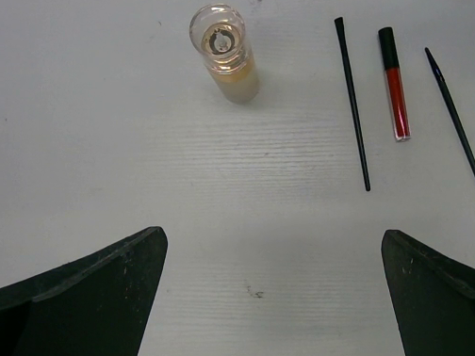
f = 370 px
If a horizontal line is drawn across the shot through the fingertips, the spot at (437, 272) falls below it.
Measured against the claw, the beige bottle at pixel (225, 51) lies left.
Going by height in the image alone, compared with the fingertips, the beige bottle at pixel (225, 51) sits higher.
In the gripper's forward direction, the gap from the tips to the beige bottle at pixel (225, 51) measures 0.140 meters.
